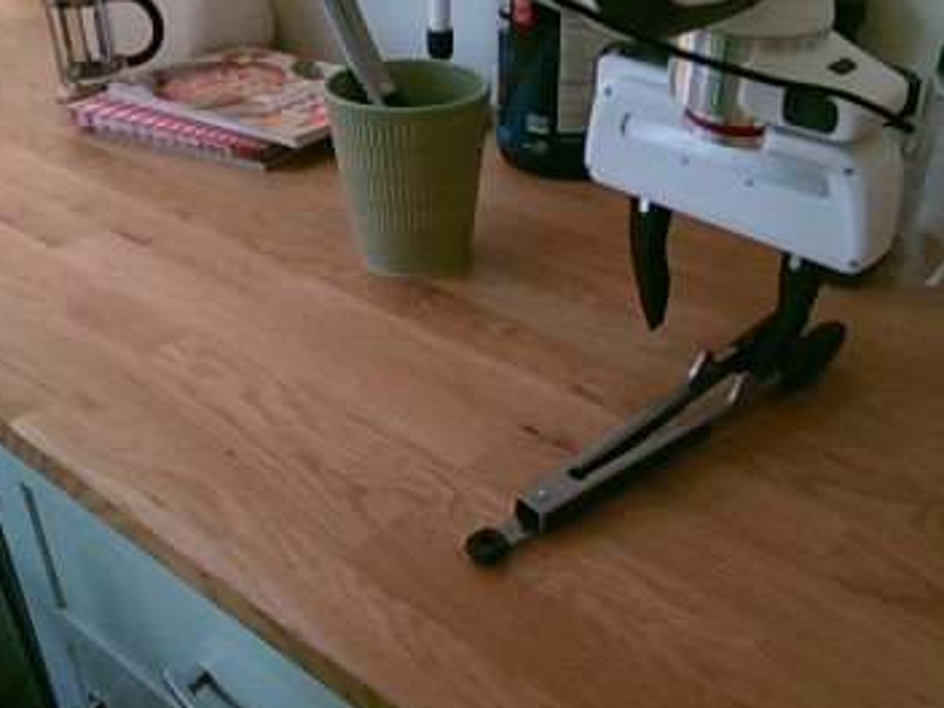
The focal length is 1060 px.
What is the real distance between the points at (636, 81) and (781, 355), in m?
0.192
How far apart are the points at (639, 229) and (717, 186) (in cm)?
7.6
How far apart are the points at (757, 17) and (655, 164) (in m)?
0.125
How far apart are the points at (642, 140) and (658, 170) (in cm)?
2.1
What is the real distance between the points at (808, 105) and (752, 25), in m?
0.051
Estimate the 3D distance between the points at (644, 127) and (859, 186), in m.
0.145
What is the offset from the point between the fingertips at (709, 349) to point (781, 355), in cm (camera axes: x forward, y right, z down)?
-3.6, 3.8, 0.3
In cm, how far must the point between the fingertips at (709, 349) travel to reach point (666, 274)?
5.7
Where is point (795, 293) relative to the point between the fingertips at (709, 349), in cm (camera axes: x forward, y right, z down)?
-7.6, 3.5, -3.4
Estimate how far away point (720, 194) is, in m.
0.625
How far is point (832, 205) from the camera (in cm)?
57.6
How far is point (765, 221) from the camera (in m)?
0.610
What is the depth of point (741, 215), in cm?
62.0
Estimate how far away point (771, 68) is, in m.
0.551
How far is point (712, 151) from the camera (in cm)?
62.0
